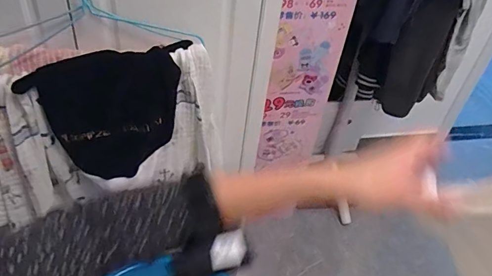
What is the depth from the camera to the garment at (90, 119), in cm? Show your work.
Edge pixels: (11, 88), (177, 88)
Physical span parallel to the image plane ≈ 35.8 cm
Span in pixels = 177 - 11 = 166 px
Focal length ≈ 400 px
Depth = focal length · physical span / span in pixels = 400 · 35.8 / 166 = 86.3 cm
